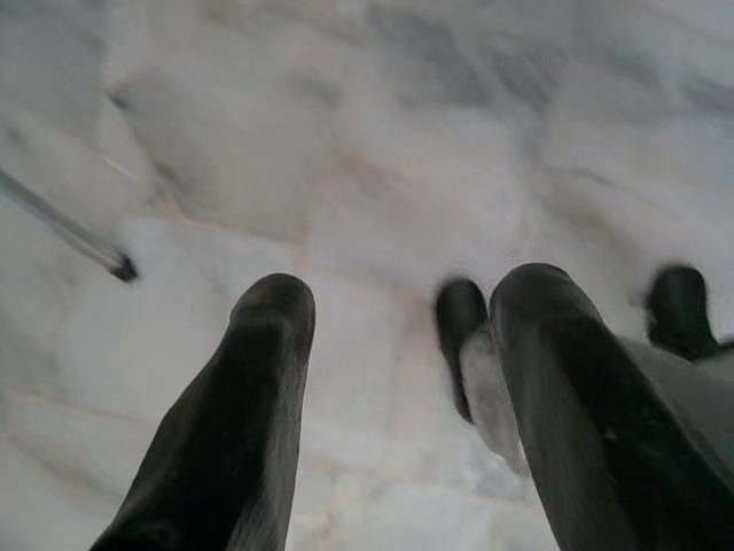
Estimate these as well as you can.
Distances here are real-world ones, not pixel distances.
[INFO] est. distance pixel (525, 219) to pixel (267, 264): 13.4 in.
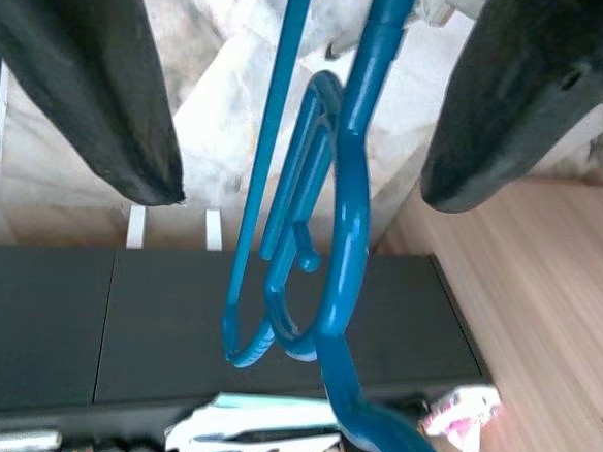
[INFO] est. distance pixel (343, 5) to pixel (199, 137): 16.5 in.
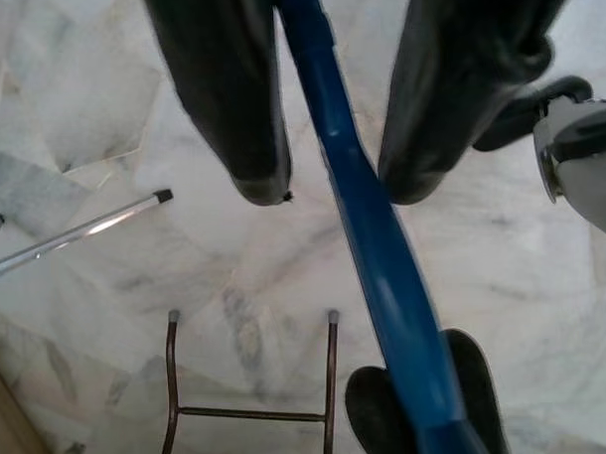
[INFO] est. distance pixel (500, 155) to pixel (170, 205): 26.5 in.
